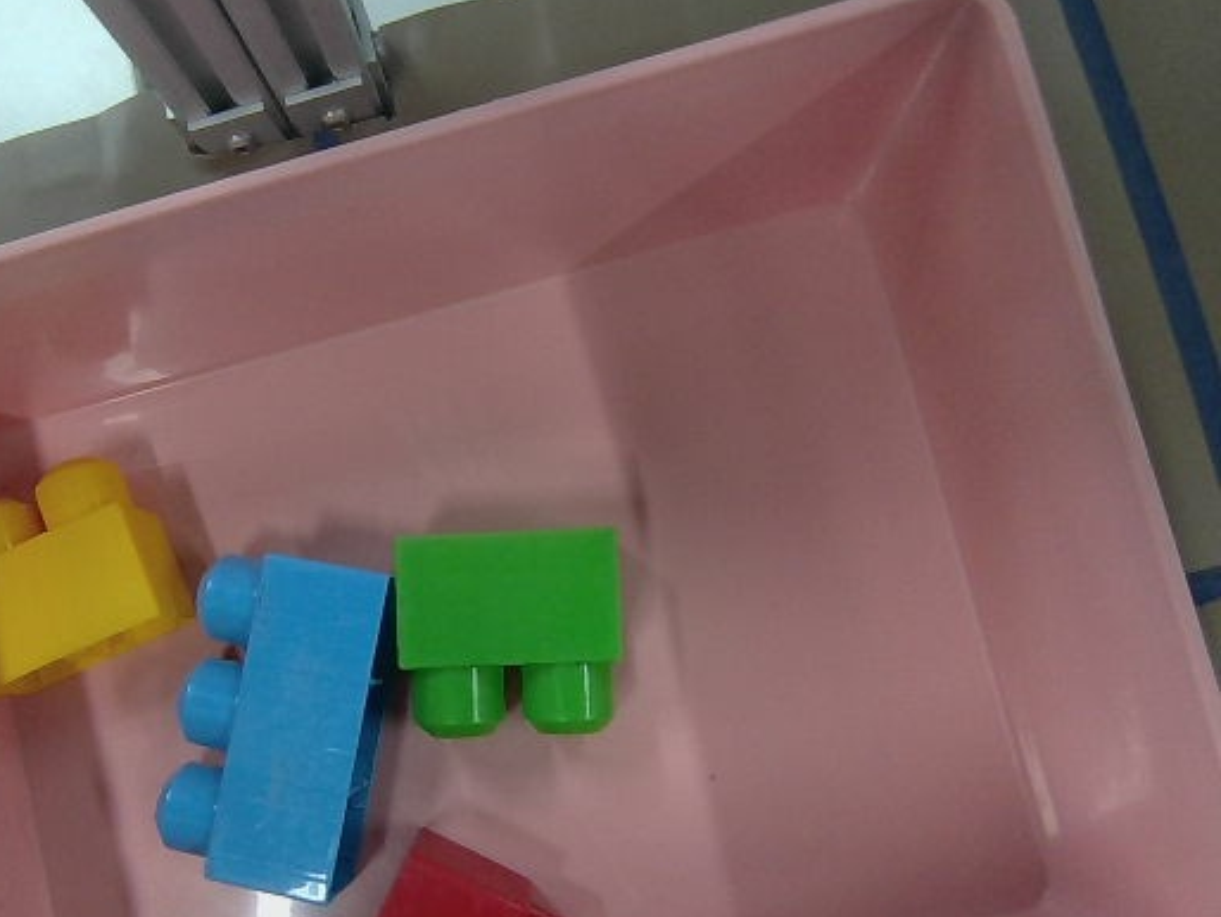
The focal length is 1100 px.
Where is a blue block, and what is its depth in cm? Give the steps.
Location: (274, 818)
Edges: (247, 886), (310, 562)
Size in pixels = sqrt((310 - 247)**2 + (886 - 562)**2) = 330 px
True size ~ 9.4 cm
Depth = focal length * true size / size in pixels = 1100 * 9.4 / 330 = 31.3 cm
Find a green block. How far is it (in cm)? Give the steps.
Location: (490, 604)
Edges: (400, 638), (621, 629)
Size in pixels = sqrt((621 - 400)**2 + (638 - 629)**2) = 221 px
True size ~ 6.2 cm
Depth = focal length * true size / size in pixels = 1100 * 6.2 / 221 = 30.9 cm
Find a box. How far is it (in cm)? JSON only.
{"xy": [742, 298], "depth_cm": 34.3}
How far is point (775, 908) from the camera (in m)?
0.332
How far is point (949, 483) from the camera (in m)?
0.328
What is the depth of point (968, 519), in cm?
32.1
